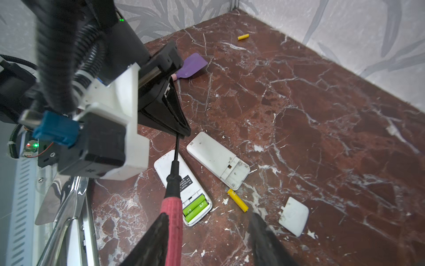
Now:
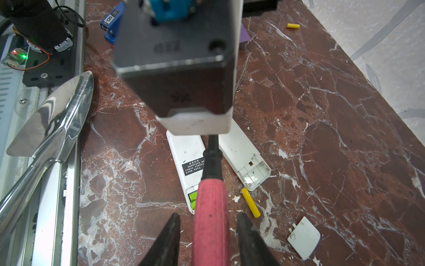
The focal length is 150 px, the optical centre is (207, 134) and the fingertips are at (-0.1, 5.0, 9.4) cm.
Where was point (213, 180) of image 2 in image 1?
[168, 199]
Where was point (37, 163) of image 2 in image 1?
[59, 225]
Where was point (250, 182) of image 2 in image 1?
[233, 182]
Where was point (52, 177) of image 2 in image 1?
[73, 232]
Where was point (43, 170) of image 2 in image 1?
[65, 228]
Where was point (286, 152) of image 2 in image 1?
[261, 146]
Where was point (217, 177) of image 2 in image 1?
[172, 196]
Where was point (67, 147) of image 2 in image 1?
[79, 204]
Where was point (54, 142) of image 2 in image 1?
[69, 204]
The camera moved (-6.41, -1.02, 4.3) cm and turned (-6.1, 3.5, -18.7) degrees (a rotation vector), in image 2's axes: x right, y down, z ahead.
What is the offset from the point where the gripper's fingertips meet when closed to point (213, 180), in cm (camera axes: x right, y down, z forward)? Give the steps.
Same point in image 1: (168, 199)
Lens distortion: small
Without the rotation = (168, 199) rotated by (6.1, -3.5, 18.7) degrees = (144, 165)
Shift in x = 144 - 213 = -69 px
Pixels from centre = 144 - 207 = -63 px
Depth = (focal length * move right - pixels from centre * move ahead) / shift = (150 * (-6.41) - (-63) * 4.3) / (-69) = (-961.5 - (-270.9)) / (-69) = -690.6 / (-69) = 10.0 cm
Right of the camera ~ 0.4 cm
Down from the camera ~ 2.9 cm
From the fingertips = (right, down, depth) - fingertips = (0.4, 2.9, 10.0) - (-0.1, 5.0, 9.4) = (0.5, -2.1, 0.6) cm
Between the fingers? maybe
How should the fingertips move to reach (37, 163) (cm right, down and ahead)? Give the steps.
Same point in image 1: (59, 225)
Lens distortion: small, but non-square pixels can throw off triangulation
Estimated depth ~ 20.5 cm
Right of the camera ~ -23.2 cm
Down from the camera ~ 3.8 cm
From the fingertips = (right, down, depth) - fingertips = (-23.2, 3.8, 20.5) - (-0.1, 5.0, 9.4) = (-23.1, -1.2, 11.1) cm
Between the fingers? no
